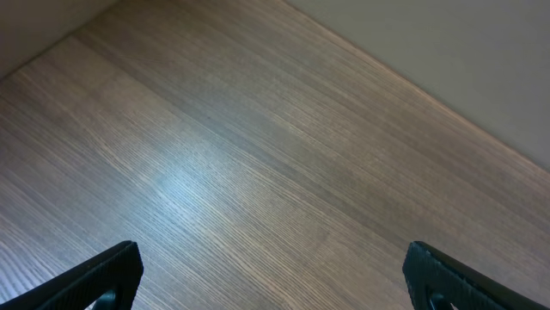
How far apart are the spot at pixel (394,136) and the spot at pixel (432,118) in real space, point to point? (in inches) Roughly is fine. approximately 3 in
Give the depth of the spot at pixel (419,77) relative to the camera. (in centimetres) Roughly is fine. approximately 44 cm
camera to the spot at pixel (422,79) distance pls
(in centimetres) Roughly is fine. approximately 44 cm
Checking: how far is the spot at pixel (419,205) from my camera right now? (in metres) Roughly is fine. approximately 0.37 m
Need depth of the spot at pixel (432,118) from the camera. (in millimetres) approximately 430 mm
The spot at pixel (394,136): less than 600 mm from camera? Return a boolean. true
